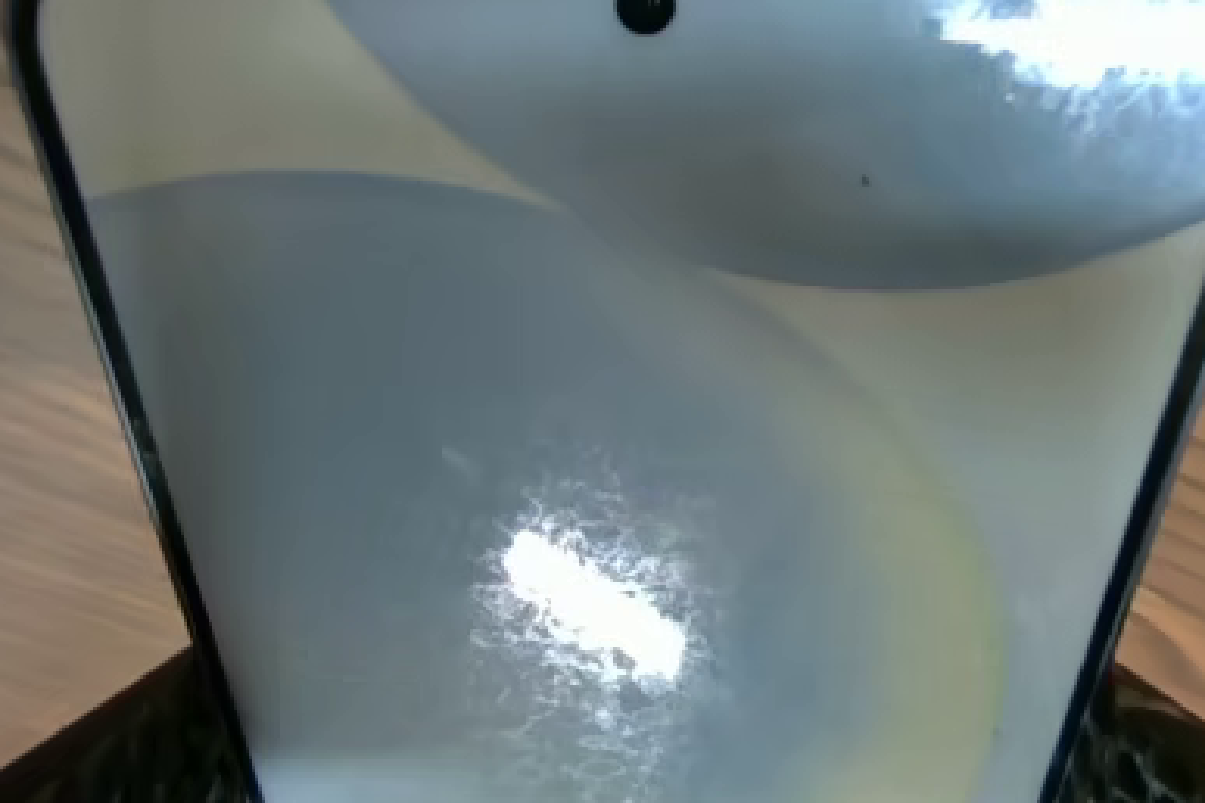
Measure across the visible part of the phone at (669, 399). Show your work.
Physical size ≈ 7.6 cm
Edge pixels: (119, 399), (1200, 399)
Size in pixels = 1200 − 119 = 1081 px
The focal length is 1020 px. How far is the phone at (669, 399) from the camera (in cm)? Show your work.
Distance from the camera = focal length × physical size ÷ size in pixels = 1020 × 7.6 ÷ 1081 = 7.2 cm
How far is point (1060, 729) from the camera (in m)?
0.08
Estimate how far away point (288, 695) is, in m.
0.08
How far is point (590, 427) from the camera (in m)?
0.07
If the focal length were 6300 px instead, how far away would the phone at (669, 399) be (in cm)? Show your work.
Distance from the camera = focal length × physical size ÷ size in pixels = 6300 × 7.6 ÷ 1081 = 44.3 cm
